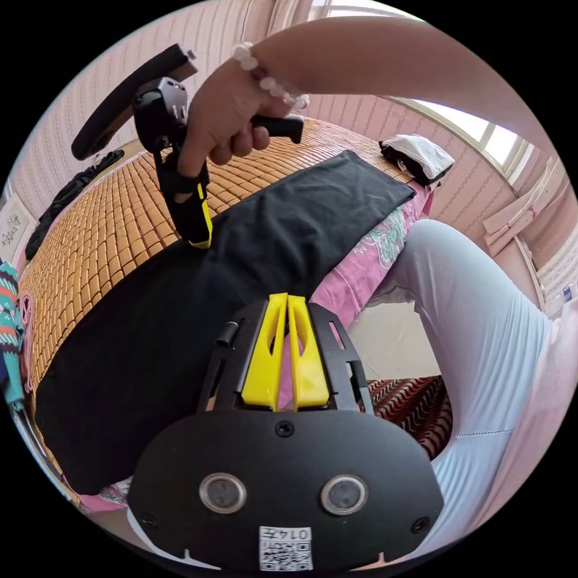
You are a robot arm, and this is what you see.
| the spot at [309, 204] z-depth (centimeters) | 24.8 |
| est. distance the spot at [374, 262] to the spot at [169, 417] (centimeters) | 31.1 |
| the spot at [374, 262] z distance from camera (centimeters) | 24.1 |
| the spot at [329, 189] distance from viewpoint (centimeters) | 28.0 |
